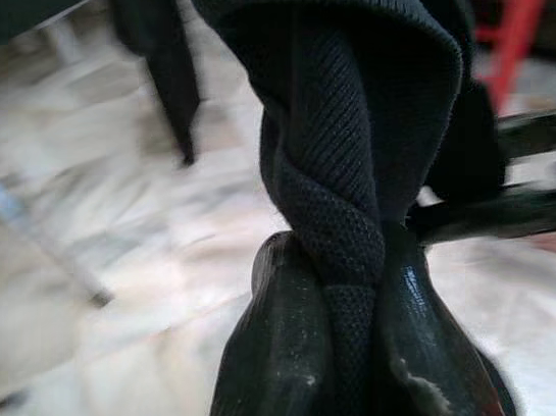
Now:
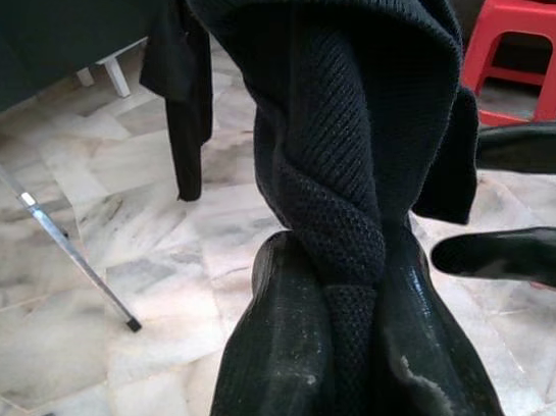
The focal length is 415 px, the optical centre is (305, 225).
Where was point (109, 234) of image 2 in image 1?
[68, 208]
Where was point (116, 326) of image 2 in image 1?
[83, 301]
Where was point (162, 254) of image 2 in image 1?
[127, 226]
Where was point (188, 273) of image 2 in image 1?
[155, 244]
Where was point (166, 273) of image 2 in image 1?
[133, 245]
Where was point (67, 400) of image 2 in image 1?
[36, 378]
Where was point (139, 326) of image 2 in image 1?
[107, 300]
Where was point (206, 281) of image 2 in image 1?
[174, 251]
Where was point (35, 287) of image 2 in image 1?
out of view
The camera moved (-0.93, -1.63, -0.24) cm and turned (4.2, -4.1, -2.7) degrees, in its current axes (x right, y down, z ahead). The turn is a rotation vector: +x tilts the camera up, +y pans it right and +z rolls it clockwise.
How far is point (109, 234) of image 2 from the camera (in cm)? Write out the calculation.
In image 1: (68, 208)
Lens distortion: small
Without the rotation = (68, 208) rotated by (-4.2, 4.1, 2.7) degrees = (106, 228)
Parallax in y = 228 - 234 = -6 px, too small to triangulate
Estimated depth ≈ 122.2 cm
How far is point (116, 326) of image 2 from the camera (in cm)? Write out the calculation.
In image 1: (83, 301)
Lens distortion: small
Without the rotation = (83, 301) rotated by (-4.2, 4.1, 2.7) degrees = (113, 320)
Parallax in y = 320 - 326 = -6 px, too small to triangulate
Estimated depth ≈ 100.9 cm
